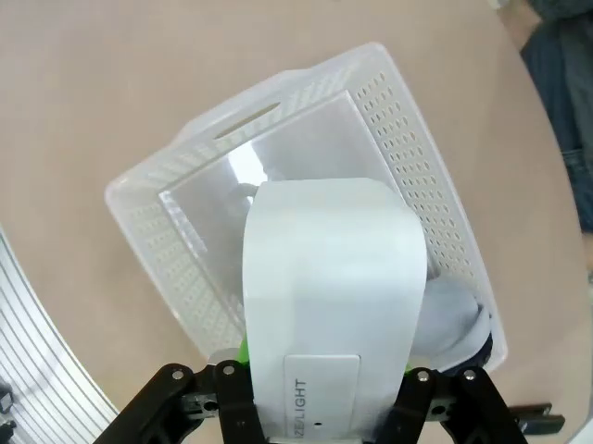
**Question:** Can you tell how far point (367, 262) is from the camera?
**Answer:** 74 millimeters

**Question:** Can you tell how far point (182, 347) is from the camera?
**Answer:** 289 millimeters

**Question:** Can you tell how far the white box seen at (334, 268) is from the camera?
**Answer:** 74 millimeters

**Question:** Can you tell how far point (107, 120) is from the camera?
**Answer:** 259 millimeters

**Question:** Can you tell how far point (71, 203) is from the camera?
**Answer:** 263 millimeters

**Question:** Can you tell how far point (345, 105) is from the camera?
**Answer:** 281 millimeters

